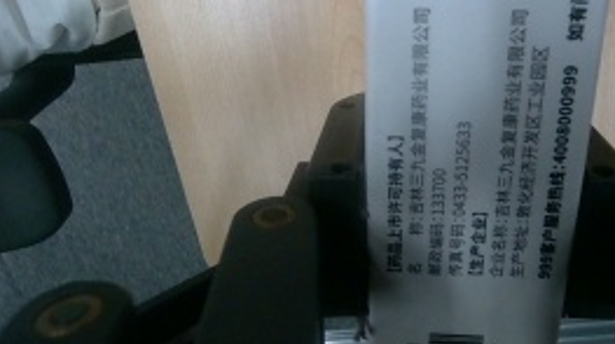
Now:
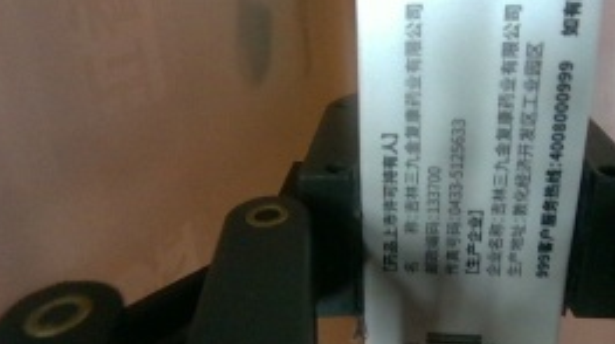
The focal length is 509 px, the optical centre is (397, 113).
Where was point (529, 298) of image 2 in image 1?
moved
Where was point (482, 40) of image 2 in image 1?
moved
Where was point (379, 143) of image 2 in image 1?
moved
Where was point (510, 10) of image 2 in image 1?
moved
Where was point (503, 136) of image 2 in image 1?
moved
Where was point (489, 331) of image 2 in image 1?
moved
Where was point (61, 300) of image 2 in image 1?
on the gripper
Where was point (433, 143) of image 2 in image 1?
moved
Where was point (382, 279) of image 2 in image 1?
moved
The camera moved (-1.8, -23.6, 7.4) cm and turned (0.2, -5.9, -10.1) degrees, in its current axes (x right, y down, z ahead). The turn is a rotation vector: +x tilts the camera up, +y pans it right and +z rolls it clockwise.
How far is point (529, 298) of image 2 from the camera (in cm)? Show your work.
Same point in image 1: it moved, so can't triangulate
Depth ≈ 7.8 cm
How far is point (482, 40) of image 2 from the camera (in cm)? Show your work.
Same point in image 1: it moved, so can't triangulate
Depth ≈ 6.5 cm
